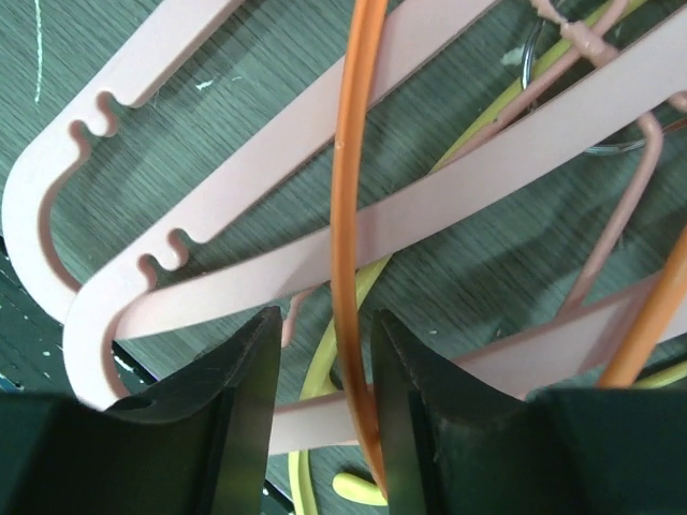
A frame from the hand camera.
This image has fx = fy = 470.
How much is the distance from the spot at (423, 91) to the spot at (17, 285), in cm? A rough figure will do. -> The distance is about 19cm.
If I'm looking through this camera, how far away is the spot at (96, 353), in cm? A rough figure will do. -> The spot at (96, 353) sits about 16cm away.
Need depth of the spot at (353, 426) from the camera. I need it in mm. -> It's about 157mm away.
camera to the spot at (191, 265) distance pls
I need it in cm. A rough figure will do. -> It's 19cm away.
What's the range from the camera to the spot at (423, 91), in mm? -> Approximately 152mm.
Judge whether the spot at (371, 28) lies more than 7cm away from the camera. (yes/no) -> Yes.
